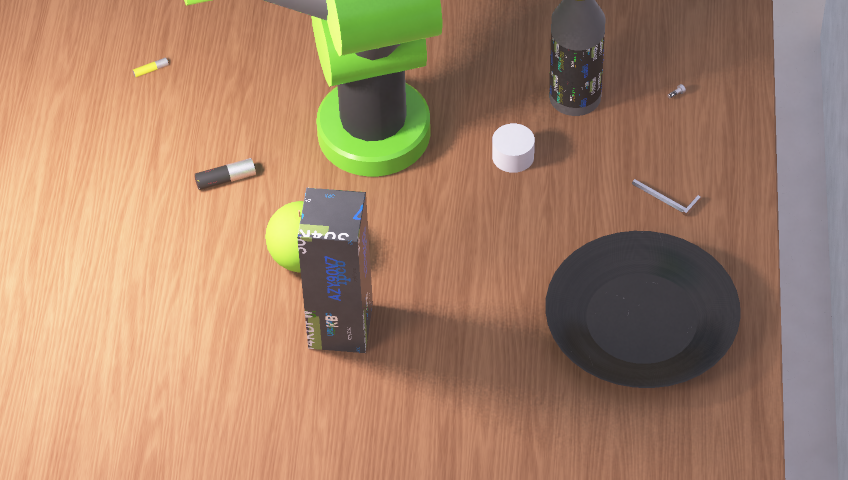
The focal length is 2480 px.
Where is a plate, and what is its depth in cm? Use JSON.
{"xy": [642, 309], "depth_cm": 281.3}
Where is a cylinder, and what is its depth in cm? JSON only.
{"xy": [513, 148], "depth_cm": 292.6}
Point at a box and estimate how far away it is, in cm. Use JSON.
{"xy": [335, 269], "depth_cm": 266.9}
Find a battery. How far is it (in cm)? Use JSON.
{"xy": [150, 67], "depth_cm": 304.6}
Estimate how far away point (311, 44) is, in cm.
307.6
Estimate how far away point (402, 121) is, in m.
2.937
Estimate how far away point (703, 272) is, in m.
2.828
